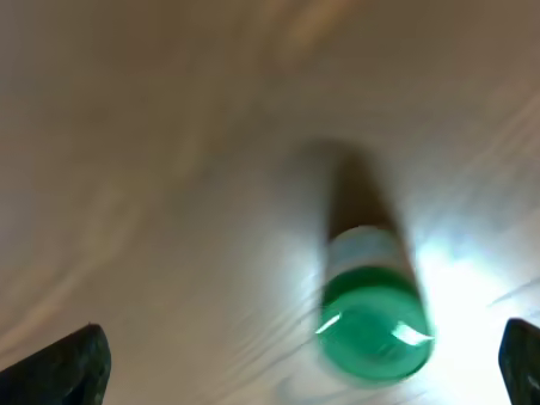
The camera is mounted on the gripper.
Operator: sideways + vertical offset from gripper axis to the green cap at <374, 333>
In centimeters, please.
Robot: 4 cm to the right, 6 cm down.
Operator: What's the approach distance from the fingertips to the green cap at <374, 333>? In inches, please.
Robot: 3 in.
